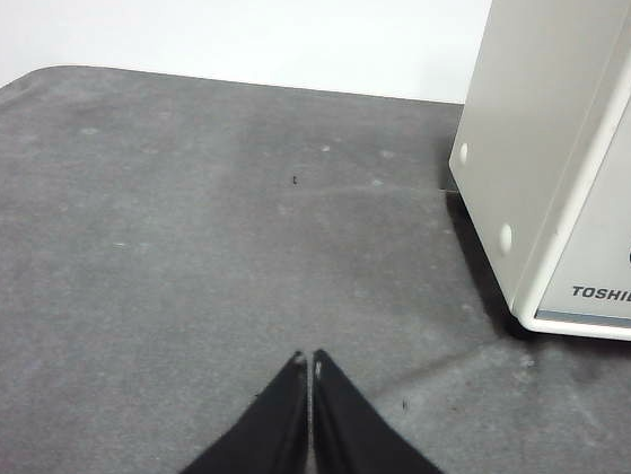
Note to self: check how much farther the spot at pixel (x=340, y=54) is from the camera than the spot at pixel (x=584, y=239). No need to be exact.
42 cm.
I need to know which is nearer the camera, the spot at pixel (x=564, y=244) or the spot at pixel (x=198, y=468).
The spot at pixel (x=198, y=468).
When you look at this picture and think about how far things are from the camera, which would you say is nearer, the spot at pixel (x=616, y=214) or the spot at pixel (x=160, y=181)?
The spot at pixel (x=616, y=214).
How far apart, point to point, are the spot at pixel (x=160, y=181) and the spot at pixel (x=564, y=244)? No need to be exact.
32 cm.
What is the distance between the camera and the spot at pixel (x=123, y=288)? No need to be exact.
31 cm.
